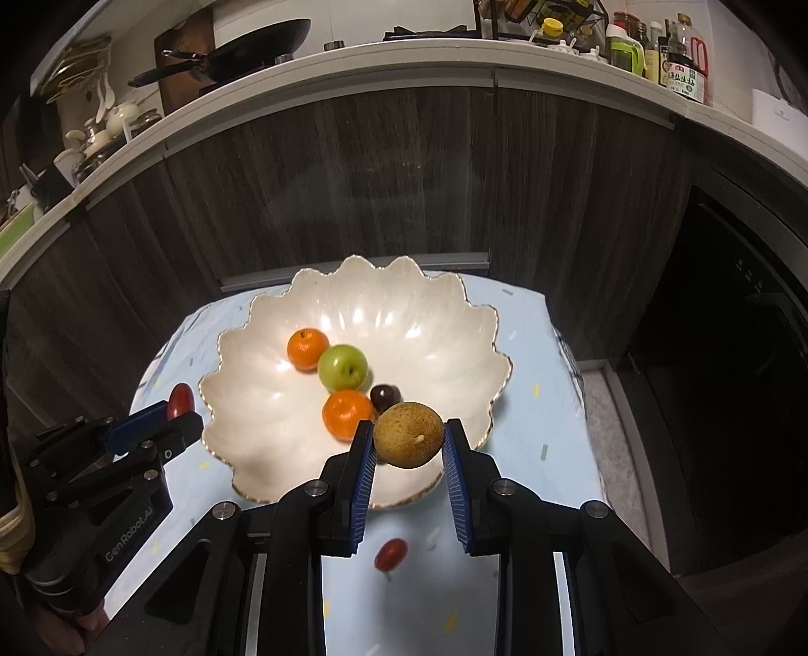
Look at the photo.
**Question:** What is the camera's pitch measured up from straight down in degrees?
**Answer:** 44

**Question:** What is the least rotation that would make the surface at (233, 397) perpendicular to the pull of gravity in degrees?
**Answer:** 57

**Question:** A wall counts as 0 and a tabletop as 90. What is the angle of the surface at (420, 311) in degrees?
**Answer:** 43

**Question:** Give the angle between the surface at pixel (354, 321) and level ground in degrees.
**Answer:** 39

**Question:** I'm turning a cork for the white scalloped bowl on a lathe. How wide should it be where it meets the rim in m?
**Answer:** 0.275

